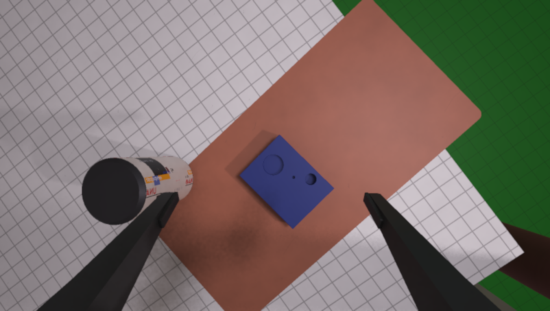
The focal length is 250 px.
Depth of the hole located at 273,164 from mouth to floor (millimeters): 5
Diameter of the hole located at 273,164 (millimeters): 27
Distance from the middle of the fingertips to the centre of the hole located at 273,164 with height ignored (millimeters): 16
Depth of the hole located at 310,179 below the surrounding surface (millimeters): 10
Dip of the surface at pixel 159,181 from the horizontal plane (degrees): 90
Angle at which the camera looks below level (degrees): 86
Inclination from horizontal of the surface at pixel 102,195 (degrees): 0
